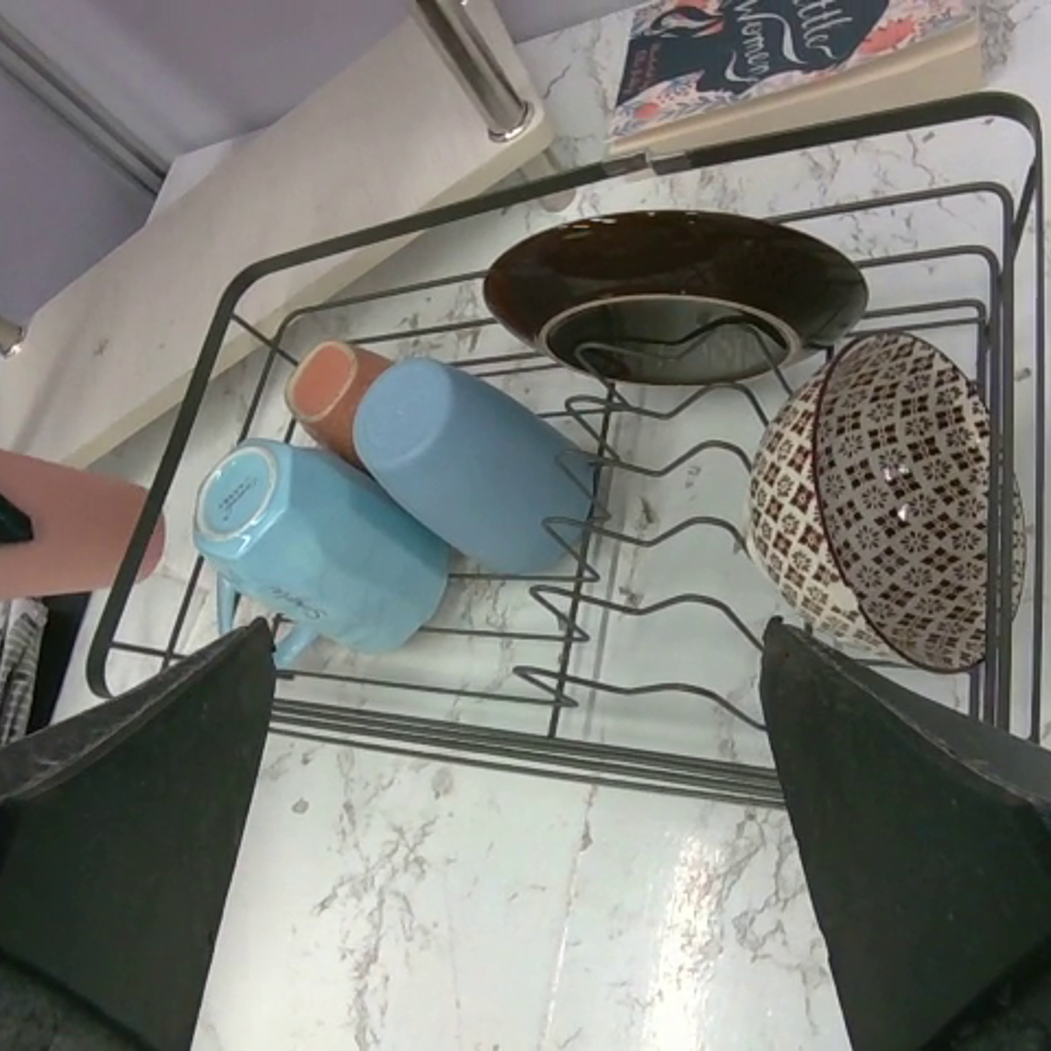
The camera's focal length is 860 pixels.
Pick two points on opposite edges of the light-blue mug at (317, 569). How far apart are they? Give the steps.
True size ≈ 12.2 cm
Opposite edges: (200, 491), (412, 632)
Size in pixels = √((412 - 200)² + (632 - 491)²) = 255 px
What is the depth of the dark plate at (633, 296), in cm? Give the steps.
True size ≈ 15.2 cm
Opposite edges: (484, 297), (865, 297)
Size in pixels = 865 - 484 = 381 px
Distance from the camera = focal length · true size / size in pixels = 860 · 15.2 / 381 = 34.3 cm
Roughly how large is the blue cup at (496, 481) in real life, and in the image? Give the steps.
True size ≈ 11.9 cm
Opposite edges: (367, 389), (574, 537)
Size in pixels = √((574 - 367)² + (537 - 389)²) = 254 px
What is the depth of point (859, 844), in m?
0.11
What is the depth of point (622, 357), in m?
0.38
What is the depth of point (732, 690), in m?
0.37
